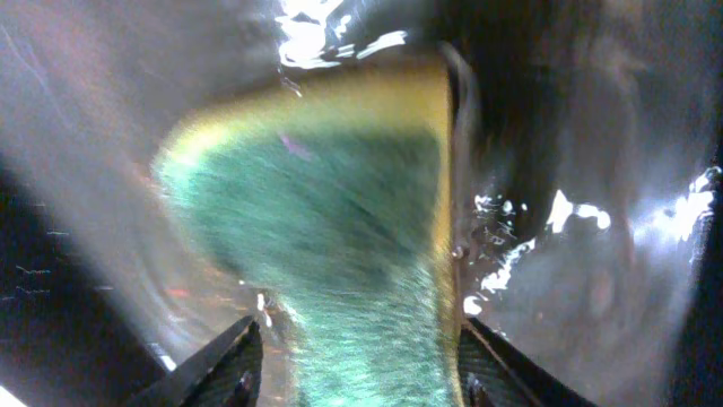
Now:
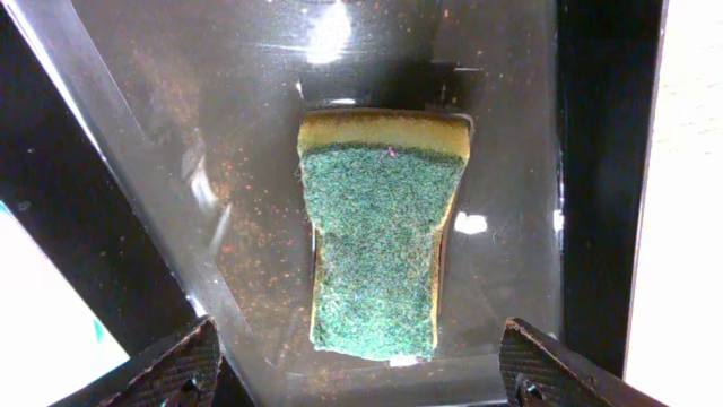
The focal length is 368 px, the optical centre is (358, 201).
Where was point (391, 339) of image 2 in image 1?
out of view
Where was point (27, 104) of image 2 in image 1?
out of view
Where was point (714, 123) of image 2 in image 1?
out of view
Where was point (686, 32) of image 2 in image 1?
out of view
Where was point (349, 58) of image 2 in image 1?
out of view
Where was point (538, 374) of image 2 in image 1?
on the gripper
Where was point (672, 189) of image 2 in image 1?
out of view
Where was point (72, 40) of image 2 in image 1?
out of view
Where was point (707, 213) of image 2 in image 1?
out of view
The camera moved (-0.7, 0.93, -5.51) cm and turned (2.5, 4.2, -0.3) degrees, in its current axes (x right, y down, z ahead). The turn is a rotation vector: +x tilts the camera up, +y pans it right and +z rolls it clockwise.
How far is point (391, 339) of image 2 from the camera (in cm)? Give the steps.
Match in image 1: out of view, so can't triangulate
Depth by eye ≈ 14.6 cm
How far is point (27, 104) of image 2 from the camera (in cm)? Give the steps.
Match in image 1: out of view, so can't triangulate
Depth by eye ≈ 12.6 cm
